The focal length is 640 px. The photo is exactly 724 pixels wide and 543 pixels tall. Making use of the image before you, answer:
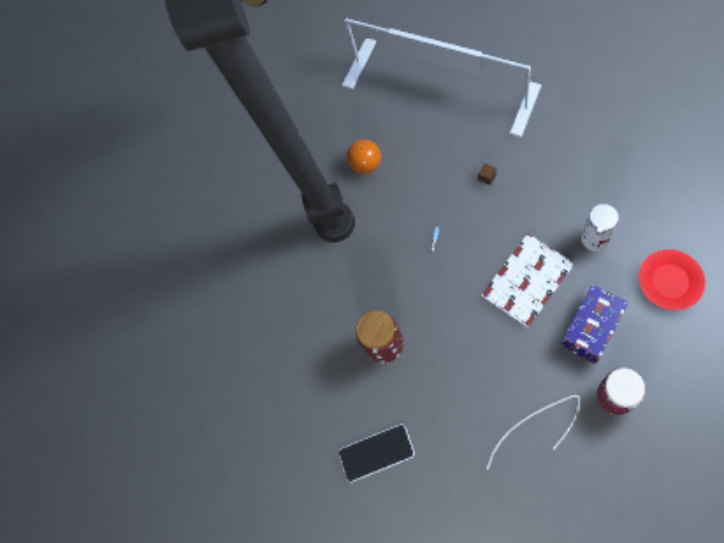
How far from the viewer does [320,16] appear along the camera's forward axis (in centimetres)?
179.1

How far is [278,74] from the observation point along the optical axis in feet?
5.731

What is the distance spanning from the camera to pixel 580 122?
1534 mm

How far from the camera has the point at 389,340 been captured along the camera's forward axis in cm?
129.9

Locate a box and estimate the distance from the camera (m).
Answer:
(594, 324), 1.298 m

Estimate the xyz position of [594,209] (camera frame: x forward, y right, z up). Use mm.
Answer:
(1322, 495, 131)

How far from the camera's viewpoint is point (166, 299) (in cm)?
157.6

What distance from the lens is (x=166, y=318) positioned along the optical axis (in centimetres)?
155.8

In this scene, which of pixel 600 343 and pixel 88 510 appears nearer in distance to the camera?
pixel 600 343

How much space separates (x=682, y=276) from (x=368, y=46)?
0.991 meters

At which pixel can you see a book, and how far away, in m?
[528, 280], 1.411 m

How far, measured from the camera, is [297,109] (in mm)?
1696

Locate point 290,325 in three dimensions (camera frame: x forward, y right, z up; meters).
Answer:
(1.494, -0.159, -0.123)

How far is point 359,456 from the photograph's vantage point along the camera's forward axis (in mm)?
1358

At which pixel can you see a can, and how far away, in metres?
(600,227), 1.307 metres

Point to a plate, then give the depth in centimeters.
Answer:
(672,280), 135.6 centimeters

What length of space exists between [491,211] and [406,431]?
1.769 feet

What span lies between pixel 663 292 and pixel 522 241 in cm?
32.8

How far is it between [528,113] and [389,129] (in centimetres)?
35.1
